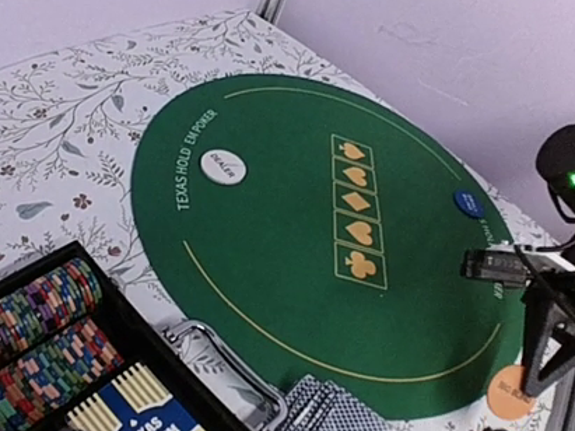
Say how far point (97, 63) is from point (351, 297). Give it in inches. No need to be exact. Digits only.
16
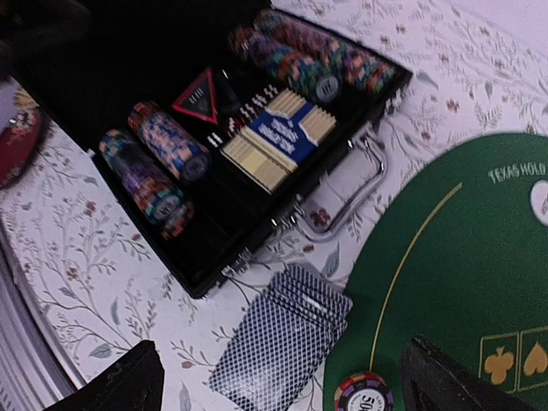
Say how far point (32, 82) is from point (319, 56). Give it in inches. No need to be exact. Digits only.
12
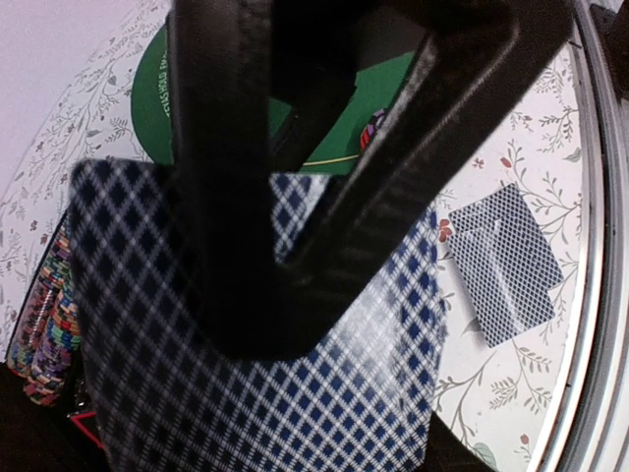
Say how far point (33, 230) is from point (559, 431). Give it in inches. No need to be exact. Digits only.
23
